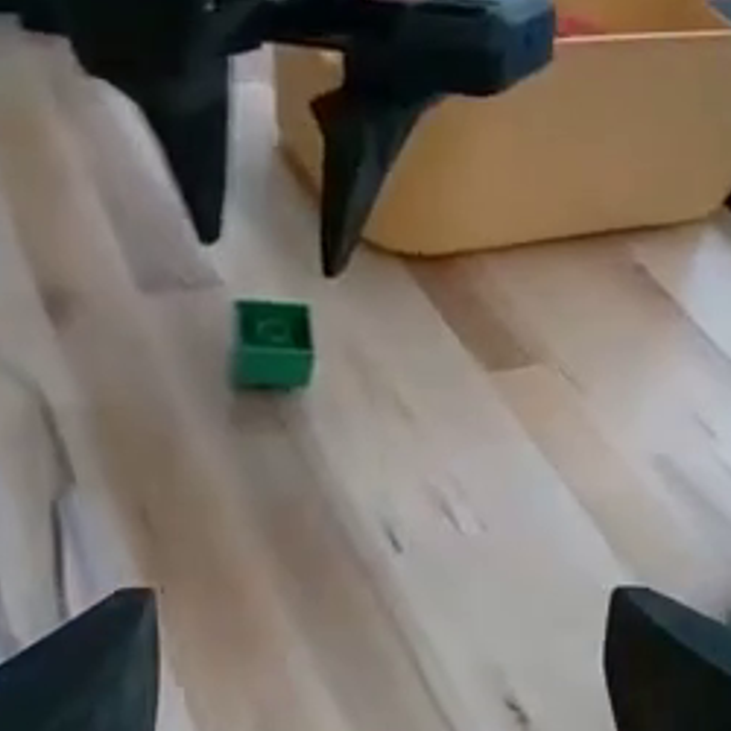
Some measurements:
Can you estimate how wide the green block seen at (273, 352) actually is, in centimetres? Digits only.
3.2

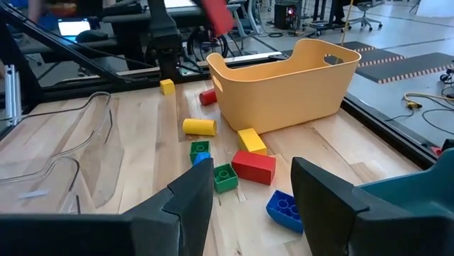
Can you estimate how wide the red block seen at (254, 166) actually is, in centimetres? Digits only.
3.9

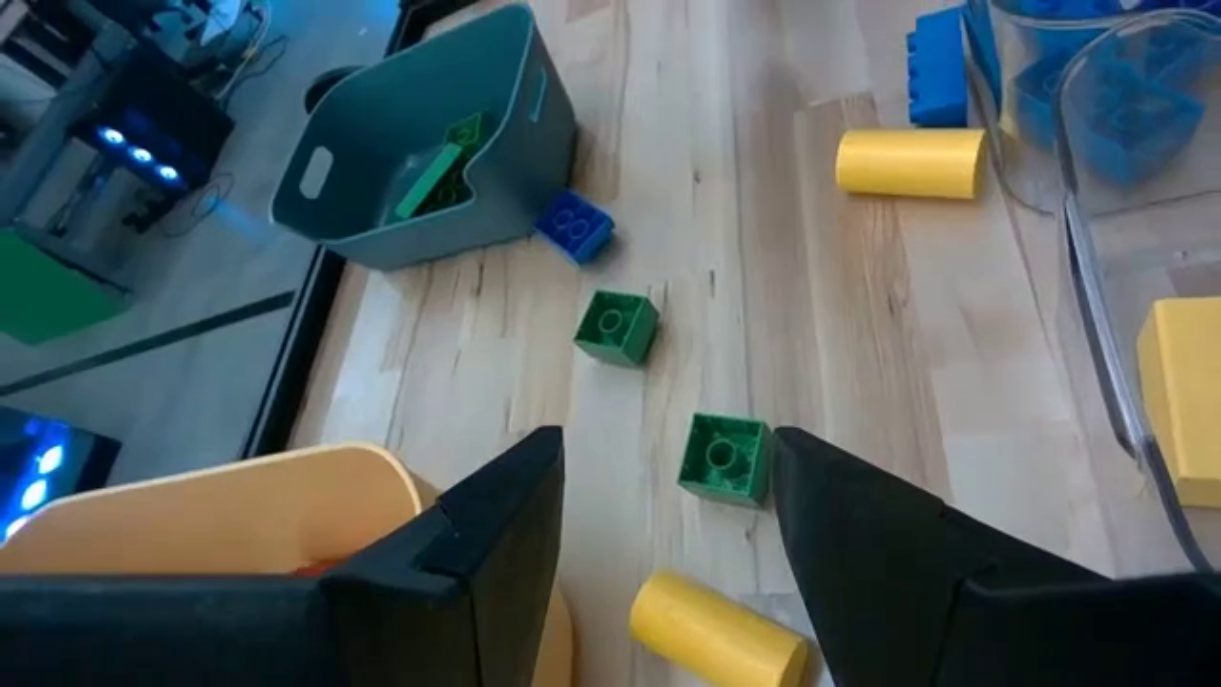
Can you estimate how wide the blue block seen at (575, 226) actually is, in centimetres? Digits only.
3.2

